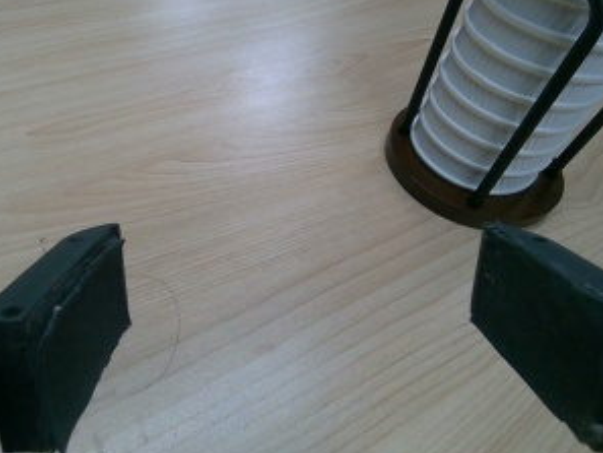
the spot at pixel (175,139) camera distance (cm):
26.3
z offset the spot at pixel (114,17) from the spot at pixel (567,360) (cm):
25.9
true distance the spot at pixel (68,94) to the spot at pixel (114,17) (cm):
10.5
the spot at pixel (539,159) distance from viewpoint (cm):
25.0
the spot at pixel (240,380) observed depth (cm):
18.2
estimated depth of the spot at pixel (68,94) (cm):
27.0
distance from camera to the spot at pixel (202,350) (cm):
18.7
